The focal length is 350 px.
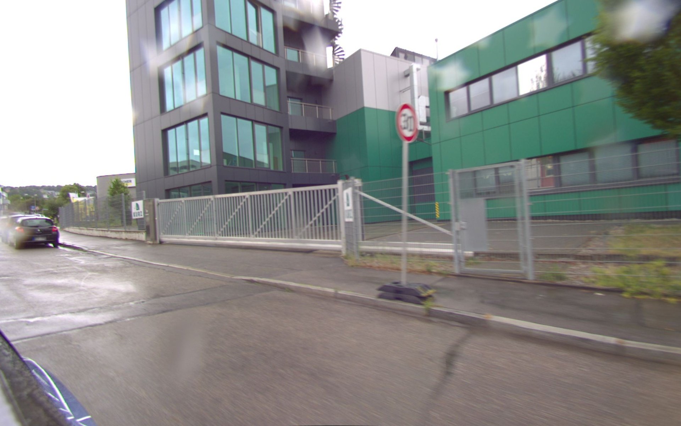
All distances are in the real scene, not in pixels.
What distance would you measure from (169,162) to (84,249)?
1014cm

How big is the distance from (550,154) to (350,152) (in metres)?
15.2

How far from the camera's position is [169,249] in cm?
1512

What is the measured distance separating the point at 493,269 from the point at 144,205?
16.5 m

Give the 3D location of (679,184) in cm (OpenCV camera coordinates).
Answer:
(1060, -80, 1089)

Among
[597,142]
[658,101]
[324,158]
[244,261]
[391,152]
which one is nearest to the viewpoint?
[658,101]

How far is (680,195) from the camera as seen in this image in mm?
10866

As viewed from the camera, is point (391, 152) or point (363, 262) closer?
point (363, 262)

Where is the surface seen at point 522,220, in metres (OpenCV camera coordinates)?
(3.32, 0.14, 6.27)

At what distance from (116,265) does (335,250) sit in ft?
22.9

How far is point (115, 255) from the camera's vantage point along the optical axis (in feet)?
44.9

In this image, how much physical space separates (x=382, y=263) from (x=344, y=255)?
2311 millimetres

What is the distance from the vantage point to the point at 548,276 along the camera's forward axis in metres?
6.26

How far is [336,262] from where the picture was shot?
1004cm

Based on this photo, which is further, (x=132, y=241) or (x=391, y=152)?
(x=391, y=152)

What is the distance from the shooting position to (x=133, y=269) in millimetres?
10296

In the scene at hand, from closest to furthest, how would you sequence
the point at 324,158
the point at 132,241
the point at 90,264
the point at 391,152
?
the point at 90,264
the point at 132,241
the point at 391,152
the point at 324,158

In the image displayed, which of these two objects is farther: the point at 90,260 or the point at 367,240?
the point at 90,260

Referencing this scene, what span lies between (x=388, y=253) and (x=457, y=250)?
2013 mm

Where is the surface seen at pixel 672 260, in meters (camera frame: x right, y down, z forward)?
(5.53, 0.77, 5.80)

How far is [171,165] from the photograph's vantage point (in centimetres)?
2394

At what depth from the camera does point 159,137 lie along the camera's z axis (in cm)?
2449

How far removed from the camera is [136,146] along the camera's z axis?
87.0ft
